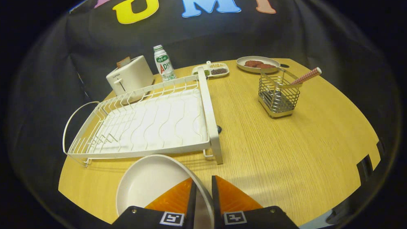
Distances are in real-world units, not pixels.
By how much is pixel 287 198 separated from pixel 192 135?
0.777 feet

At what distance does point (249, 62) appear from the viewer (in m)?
0.56

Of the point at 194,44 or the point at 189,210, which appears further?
the point at 194,44

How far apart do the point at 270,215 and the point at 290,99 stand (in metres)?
0.29

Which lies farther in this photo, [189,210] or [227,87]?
[227,87]

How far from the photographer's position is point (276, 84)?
0.23 meters

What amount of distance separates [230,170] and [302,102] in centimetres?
31.0

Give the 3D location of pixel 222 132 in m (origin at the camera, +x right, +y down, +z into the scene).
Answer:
(0.042, 0.045, 0.285)

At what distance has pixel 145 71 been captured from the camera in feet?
1.70

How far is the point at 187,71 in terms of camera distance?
2.083 ft

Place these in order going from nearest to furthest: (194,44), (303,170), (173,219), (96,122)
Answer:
(173,219), (303,170), (96,122), (194,44)

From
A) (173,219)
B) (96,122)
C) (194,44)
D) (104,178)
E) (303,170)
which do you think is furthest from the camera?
(194,44)

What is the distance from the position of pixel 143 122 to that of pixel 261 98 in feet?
1.11

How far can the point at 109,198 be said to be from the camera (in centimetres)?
17.5

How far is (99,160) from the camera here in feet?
0.90

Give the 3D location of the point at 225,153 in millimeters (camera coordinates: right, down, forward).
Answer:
(41, 84, 239)

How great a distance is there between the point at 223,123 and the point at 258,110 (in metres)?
0.10

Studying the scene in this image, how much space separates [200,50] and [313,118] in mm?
712

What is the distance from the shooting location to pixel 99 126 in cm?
38.2

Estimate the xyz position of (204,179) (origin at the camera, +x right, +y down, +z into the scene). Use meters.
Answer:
(0.001, 0.126, 0.201)

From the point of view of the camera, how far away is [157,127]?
325 mm

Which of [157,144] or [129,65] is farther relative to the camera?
[129,65]

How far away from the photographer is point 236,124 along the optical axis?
297mm
